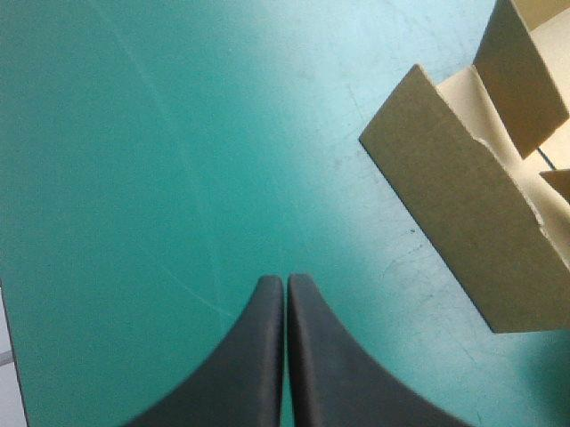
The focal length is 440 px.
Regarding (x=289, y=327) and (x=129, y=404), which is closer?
(x=289, y=327)

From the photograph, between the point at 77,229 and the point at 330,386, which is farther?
the point at 77,229

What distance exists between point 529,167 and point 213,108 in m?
0.259

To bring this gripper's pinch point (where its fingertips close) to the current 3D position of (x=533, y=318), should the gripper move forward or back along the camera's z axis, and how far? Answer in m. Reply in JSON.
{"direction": "forward", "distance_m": 0.165}

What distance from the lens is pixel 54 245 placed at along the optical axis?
39.1cm

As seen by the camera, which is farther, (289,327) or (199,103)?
(199,103)

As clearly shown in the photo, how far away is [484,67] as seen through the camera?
339 millimetres

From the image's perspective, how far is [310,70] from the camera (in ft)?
1.239

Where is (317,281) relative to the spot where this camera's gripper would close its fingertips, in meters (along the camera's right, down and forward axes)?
(0.028, 0.041, 0.231)

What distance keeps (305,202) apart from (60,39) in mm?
280

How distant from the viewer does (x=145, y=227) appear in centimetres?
38.0

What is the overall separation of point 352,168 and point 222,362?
29.6 centimetres

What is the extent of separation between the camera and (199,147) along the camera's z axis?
0.383 meters

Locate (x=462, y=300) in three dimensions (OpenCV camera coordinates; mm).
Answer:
(136, 82, 333)

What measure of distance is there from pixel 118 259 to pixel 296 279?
30.5 cm

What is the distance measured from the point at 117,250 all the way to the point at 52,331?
8.7cm

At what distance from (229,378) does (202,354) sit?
1.015 ft

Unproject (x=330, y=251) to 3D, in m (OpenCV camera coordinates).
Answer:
(0.040, 0.049, 0.353)

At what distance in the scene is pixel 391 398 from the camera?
6.4 cm

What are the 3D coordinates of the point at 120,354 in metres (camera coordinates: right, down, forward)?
(-0.133, 0.136, 0.368)

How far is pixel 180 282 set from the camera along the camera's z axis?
0.369 meters

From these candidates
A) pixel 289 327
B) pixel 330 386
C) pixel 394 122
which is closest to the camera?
pixel 330 386

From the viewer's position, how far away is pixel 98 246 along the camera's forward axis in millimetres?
385

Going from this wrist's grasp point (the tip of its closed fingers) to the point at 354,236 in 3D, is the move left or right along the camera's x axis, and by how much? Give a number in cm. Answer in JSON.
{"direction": "right", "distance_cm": 5.7}

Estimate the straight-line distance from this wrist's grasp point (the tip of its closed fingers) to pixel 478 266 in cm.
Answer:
23.5

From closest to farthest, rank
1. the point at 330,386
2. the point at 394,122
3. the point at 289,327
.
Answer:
the point at 330,386, the point at 289,327, the point at 394,122

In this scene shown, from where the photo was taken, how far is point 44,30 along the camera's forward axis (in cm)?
42.3
